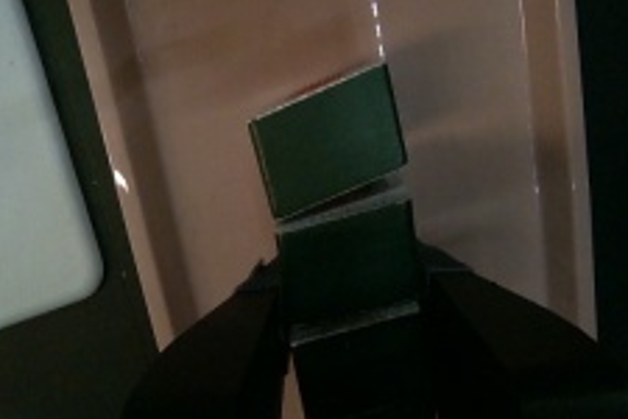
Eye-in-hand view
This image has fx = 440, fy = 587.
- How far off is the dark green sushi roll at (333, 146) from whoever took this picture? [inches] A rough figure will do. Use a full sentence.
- The depth of the dark green sushi roll at (333, 146) is 4in.
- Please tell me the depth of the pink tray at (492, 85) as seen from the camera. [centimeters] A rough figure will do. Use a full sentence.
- Measured from the camera, the pink tray at (492, 85) is 15cm away.
